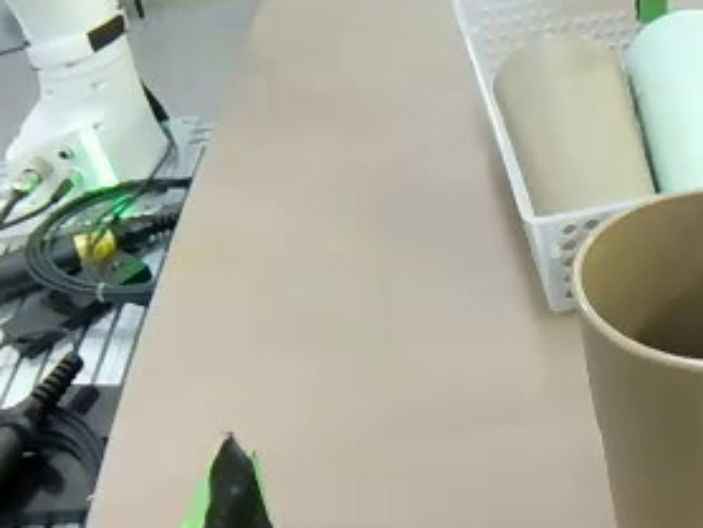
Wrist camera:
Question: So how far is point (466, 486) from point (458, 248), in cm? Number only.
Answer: 19.2

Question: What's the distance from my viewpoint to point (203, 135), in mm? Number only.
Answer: 1100

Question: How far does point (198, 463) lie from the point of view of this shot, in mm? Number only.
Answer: 452

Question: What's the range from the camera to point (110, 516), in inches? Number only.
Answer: 17.1

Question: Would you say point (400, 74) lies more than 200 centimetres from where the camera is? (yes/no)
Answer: no

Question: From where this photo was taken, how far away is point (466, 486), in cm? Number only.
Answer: 40.4

